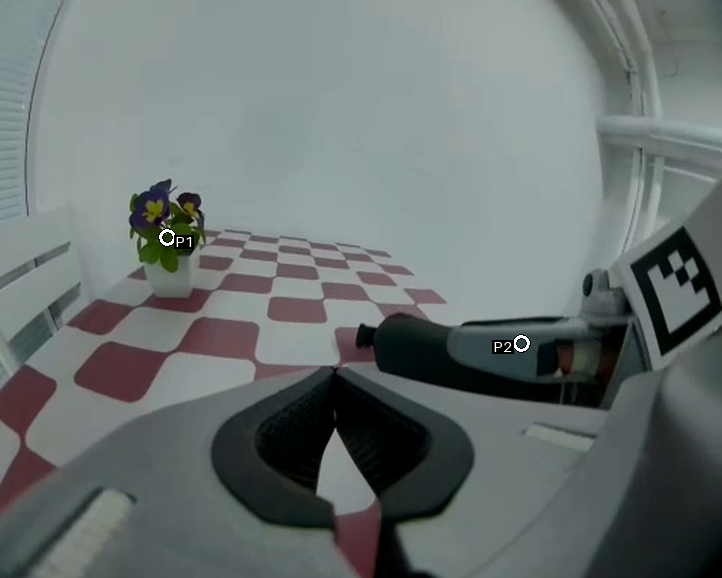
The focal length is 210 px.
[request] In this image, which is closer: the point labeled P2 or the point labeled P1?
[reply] point labeled P2
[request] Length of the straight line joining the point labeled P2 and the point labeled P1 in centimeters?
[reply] 31.5
